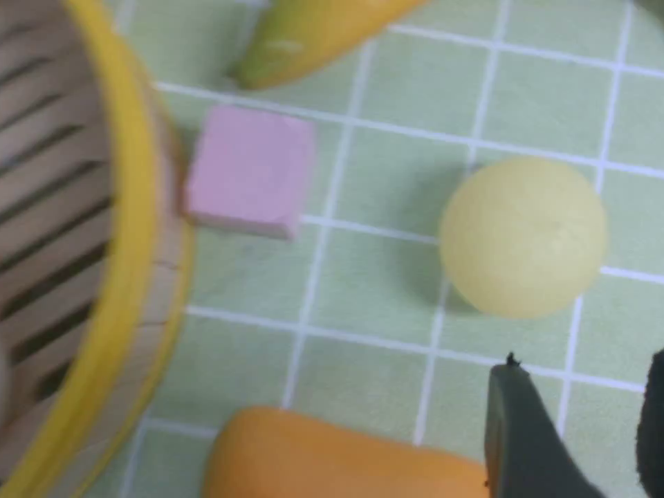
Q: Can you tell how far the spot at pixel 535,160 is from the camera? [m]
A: 0.217 m
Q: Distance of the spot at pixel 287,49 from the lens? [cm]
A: 22.5 cm
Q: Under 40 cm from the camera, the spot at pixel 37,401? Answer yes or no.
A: yes
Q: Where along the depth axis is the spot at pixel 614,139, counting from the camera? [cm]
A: 24.4 cm
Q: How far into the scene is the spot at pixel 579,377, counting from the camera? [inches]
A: 9.0 in
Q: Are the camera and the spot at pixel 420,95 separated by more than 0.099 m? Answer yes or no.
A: yes
